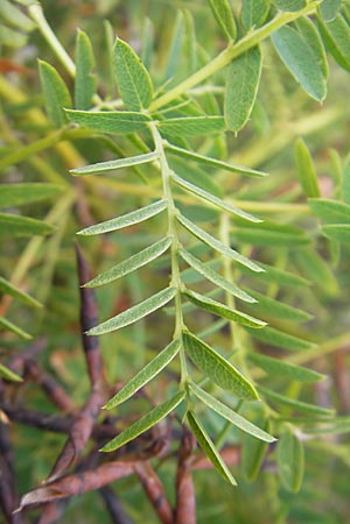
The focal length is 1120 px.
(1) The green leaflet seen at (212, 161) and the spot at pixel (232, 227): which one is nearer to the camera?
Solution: green leaflet seen at (212, 161)
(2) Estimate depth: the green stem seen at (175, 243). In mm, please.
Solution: 232
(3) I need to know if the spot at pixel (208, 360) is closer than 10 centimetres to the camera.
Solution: no
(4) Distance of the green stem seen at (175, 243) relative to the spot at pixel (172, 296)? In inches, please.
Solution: 0.4
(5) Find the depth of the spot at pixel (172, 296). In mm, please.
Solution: 229
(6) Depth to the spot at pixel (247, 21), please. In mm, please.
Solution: 248
